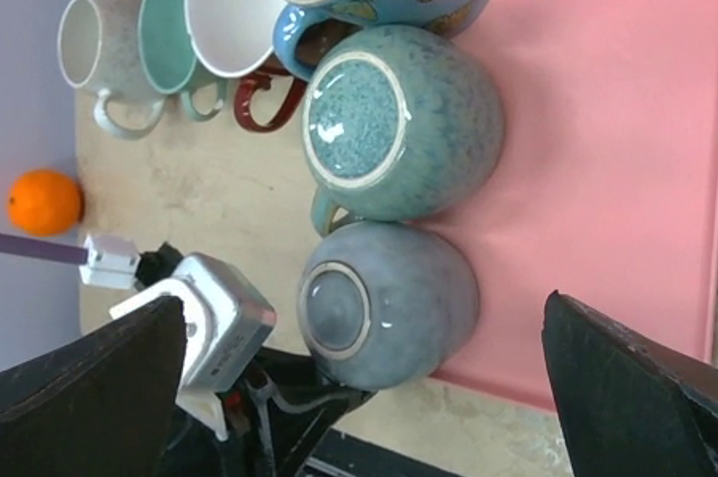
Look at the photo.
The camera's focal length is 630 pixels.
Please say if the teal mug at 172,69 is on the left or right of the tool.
left
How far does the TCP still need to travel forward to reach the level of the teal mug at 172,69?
Looks like 13.8 in.
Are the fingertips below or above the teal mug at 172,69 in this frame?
In the frame, the fingertips are below the teal mug at 172,69.
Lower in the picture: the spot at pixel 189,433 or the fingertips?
The spot at pixel 189,433 is lower in the picture.
